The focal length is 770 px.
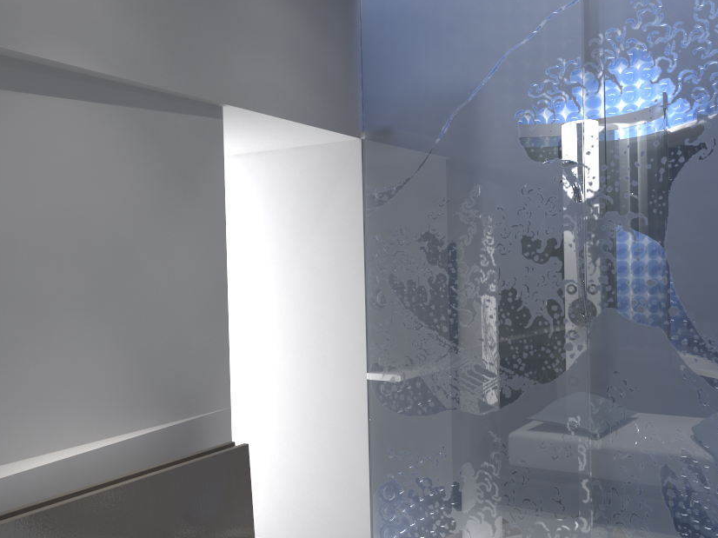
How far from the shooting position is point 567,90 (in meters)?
3.09

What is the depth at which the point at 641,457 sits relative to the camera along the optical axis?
2.94 meters

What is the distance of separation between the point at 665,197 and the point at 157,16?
190 centimetres

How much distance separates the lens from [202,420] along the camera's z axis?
266 centimetres

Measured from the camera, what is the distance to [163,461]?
2.47 metres

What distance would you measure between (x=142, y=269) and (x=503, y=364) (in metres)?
1.57

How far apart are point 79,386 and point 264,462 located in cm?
187

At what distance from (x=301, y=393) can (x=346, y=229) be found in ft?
2.81

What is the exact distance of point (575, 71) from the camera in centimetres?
307

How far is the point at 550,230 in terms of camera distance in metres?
3.13

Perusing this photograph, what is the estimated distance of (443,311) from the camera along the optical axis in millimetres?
3387

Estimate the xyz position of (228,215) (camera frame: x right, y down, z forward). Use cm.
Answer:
(-69, -28, 406)

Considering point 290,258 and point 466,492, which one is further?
point 290,258

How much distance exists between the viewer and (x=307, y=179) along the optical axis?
3.79 m

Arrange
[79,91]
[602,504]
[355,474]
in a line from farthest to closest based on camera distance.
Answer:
[355,474] > [602,504] > [79,91]

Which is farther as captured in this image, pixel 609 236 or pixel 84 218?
pixel 609 236

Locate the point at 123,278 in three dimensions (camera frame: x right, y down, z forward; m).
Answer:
(-0.74, 0.03, 2.40)

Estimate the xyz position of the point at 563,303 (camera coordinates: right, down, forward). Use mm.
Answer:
(820, 140, 3108)

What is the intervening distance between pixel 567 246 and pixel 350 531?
1.72 m

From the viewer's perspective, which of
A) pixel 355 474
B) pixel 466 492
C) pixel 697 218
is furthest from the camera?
pixel 355 474

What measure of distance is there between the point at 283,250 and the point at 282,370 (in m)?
0.61

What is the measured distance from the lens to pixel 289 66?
3120mm

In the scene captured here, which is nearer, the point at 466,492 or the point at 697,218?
the point at 697,218
